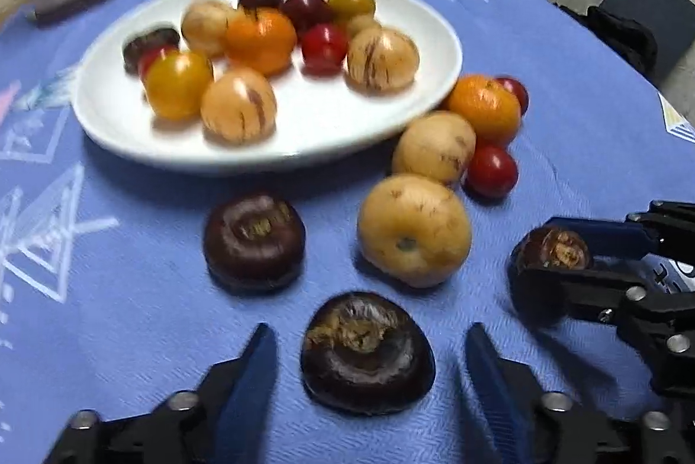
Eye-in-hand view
If the gripper were directly over the red tomato at (493,171) but should be over the dark-brown round fruit at (368,361), which way should it shift to correct the error, left or right? Left.
If my eyes are on the dark-brown round fruit at (368,361) and I'm where the camera is, should I glance left or right to spot the red tomato at (493,171)? Right.
